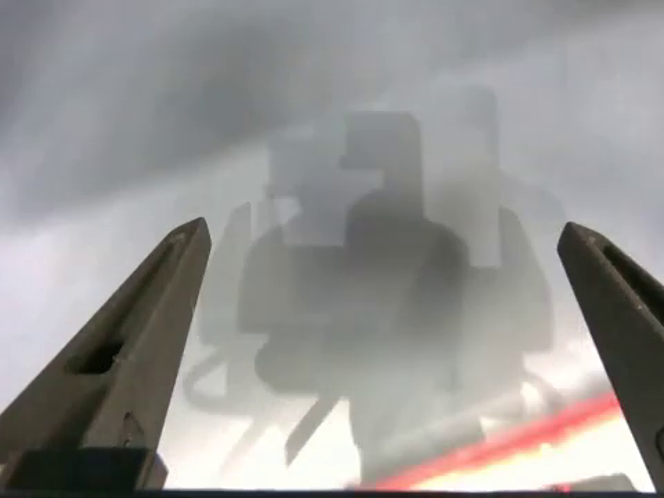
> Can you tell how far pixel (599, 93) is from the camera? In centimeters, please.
~18.0 centimeters
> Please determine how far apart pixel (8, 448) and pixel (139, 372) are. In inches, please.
~0.9 inches
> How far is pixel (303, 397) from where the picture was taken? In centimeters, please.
~16.6 centimeters
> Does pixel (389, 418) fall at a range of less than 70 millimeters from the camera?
no
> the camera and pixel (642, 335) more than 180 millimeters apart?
no
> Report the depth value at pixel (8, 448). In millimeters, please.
~65 millimeters
